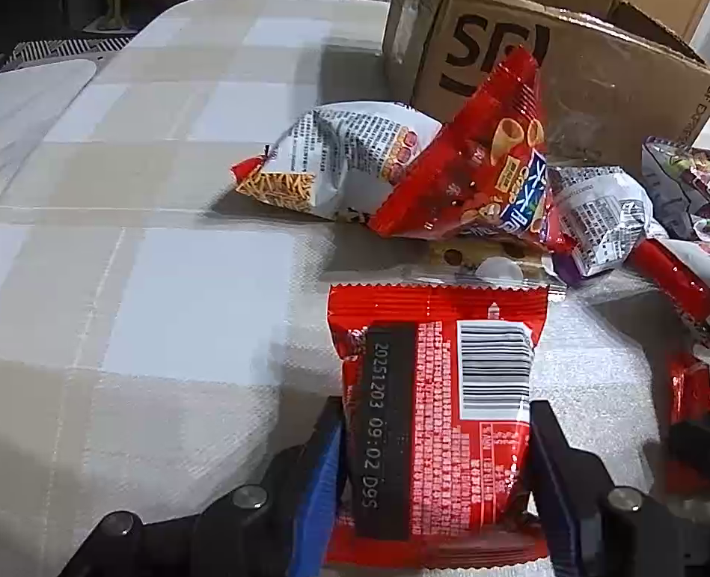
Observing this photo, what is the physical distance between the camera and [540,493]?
82mm

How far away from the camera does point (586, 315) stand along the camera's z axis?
20.1cm

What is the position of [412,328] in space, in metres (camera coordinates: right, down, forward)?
(0.014, 0.009, 0.109)

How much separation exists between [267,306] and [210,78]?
0.22m

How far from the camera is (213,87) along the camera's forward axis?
0.995 ft

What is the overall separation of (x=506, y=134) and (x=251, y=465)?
14.8cm

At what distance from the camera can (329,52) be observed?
35.6cm

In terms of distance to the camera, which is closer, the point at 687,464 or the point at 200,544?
the point at 200,544

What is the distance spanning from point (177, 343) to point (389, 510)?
11.9cm

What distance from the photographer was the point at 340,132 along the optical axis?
196 millimetres

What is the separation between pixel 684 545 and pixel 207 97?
0.34 m

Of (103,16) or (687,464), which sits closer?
(687,464)

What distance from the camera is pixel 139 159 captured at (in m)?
0.24

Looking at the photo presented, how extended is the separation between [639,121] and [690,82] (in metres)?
0.05

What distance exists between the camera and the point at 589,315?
0.20 metres

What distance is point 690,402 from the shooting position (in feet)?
0.47

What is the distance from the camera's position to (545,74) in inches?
8.98

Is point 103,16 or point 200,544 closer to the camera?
point 200,544

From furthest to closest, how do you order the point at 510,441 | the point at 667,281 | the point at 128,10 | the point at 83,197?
1. the point at 128,10
2. the point at 83,197
3. the point at 667,281
4. the point at 510,441

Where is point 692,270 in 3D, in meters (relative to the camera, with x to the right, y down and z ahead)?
(0.145, -0.008, 0.161)

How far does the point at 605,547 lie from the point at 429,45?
237mm

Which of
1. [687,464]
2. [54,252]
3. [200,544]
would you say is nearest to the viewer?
[200,544]

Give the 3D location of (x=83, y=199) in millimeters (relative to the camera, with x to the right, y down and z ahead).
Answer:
(-154, -48, 221)
